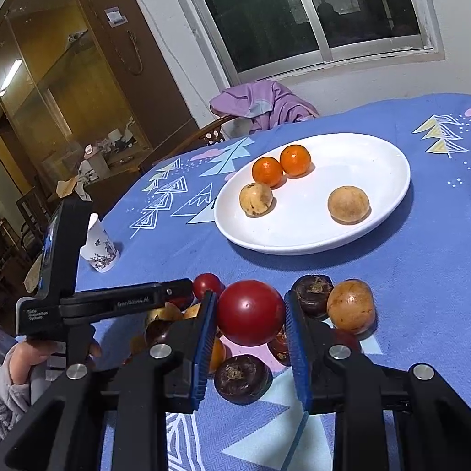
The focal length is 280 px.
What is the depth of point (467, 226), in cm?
23.3
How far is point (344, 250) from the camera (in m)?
0.282
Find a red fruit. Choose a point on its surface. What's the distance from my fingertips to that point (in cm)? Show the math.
Where the fingertips would meet: at (253, 305), depth ≈ 12.9 cm
Red fruit: at (251, 312), depth ≈ 11.1 cm
Ahead = object depth − fingertip depth = 11.1 − 12.9 = -1.8 cm
Right of the fingertips ≈ -0.1 cm
Down from the fingertips ≈ -0.2 cm
Distance = √(ahead² + right² + down²) = √((-1.8)² + (-0.1)² + (-0.2)²) = 1.8 cm
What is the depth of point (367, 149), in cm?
37.3
